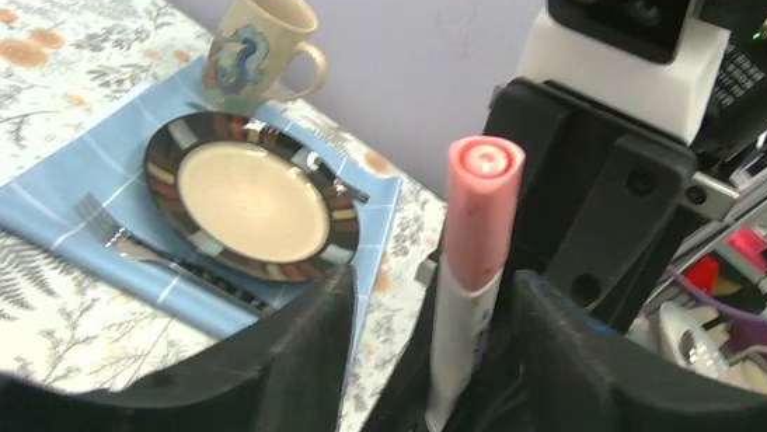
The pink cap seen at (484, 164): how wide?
1.2cm
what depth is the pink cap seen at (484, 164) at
9.1cm
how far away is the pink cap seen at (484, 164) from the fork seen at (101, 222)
44.7cm
